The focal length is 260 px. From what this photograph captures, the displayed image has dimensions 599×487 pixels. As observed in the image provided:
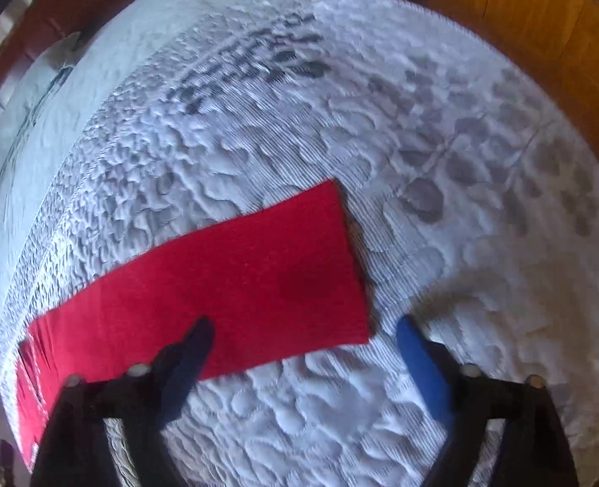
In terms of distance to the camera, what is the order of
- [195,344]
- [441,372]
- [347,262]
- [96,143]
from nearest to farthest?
[441,372], [195,344], [347,262], [96,143]

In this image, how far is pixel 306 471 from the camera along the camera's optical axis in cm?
10.3

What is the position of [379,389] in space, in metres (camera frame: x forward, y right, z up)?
(0.104, 0.037, -0.069)

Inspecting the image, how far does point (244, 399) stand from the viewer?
0.121 m

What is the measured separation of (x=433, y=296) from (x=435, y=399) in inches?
2.10

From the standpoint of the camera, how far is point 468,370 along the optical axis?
0.205ft

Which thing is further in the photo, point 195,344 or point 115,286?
point 115,286

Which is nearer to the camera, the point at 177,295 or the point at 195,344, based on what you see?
the point at 195,344

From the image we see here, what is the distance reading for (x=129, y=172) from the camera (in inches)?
7.33

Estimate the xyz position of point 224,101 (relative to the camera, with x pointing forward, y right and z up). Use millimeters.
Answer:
(167, -56, 106)

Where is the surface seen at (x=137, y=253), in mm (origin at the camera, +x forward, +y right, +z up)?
(161, -117, -7)

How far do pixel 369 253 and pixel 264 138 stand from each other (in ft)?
0.302

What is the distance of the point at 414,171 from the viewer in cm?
11.9

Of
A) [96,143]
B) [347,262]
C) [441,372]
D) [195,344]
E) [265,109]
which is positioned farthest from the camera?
[96,143]

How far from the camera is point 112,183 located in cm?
19.4

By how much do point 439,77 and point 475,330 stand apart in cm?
15.3

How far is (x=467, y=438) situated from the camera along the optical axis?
3.7cm

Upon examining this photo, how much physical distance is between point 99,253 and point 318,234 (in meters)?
0.197

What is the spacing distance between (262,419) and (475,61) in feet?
0.903

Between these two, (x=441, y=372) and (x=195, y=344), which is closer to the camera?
(x=441, y=372)

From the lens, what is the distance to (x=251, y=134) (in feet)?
0.498

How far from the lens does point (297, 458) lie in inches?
4.16

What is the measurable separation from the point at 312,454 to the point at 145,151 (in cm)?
25.2
